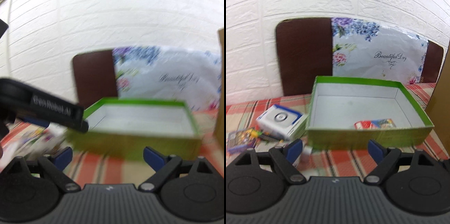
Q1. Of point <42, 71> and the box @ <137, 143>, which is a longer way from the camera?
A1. Point <42, 71>

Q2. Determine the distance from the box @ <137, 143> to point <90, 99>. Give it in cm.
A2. 33.1 cm

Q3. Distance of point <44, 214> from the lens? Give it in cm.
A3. 3.2 cm

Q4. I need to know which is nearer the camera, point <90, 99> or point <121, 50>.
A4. Point <121, 50>

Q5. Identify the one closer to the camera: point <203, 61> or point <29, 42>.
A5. Point <203, 61>

